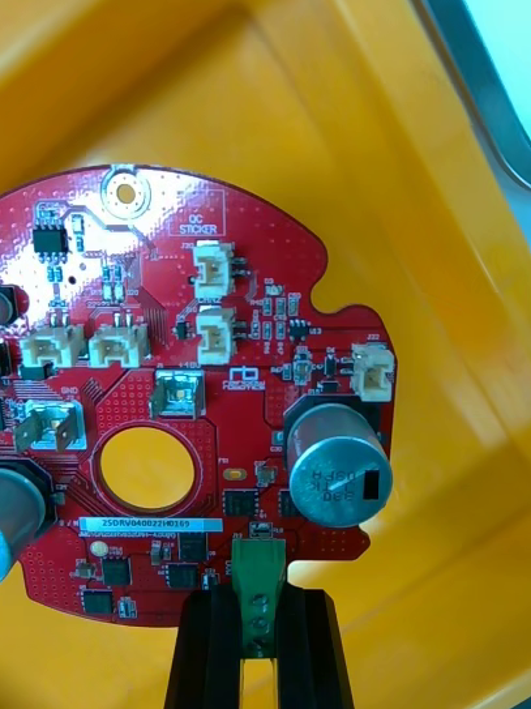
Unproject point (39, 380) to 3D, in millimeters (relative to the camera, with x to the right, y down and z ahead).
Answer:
(-43, 5, 97)

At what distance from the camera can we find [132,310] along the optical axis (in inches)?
3.72

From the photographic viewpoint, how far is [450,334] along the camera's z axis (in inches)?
8.90

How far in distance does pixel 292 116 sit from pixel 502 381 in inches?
5.22

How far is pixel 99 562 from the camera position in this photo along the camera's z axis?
4.32 inches

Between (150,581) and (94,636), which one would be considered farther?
(94,636)

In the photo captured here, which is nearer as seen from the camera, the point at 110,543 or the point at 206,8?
the point at 110,543

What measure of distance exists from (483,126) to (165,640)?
10.98 inches

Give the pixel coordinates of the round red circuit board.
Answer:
[155, 389]

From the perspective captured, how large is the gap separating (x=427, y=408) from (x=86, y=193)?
0.193 m

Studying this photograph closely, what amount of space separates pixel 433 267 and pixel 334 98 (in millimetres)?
69

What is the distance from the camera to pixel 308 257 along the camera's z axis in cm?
9.3

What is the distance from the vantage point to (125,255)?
92 mm

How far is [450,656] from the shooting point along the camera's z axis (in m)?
0.235

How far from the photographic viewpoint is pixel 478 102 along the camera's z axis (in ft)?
0.592

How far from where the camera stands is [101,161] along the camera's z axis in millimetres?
194

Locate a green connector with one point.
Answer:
[258, 560]

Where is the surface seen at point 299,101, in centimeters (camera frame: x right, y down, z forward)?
(1.3, -9.5, 19.4)
